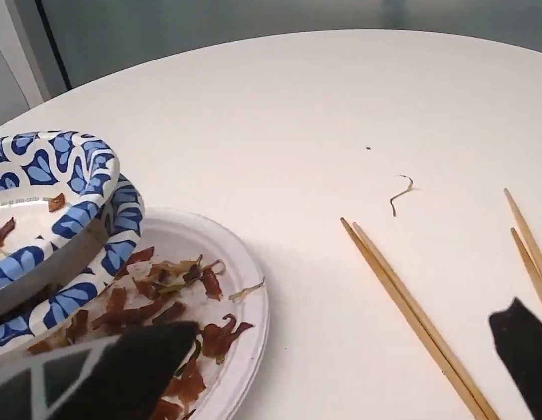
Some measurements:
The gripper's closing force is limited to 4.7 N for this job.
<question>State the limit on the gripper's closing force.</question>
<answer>4.7 N</answer>
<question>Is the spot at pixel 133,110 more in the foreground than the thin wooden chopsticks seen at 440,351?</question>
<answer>No</answer>
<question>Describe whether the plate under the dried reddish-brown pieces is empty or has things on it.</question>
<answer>It has things on it.</answer>
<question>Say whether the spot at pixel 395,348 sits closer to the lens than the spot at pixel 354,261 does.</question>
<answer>Yes</answer>
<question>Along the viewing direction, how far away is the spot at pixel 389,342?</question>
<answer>29.9 cm</answer>
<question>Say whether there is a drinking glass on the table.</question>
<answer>No, there isn't.</answer>
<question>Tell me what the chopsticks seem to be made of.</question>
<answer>They seem to be made of light-coloured wood or bamboo.</answer>
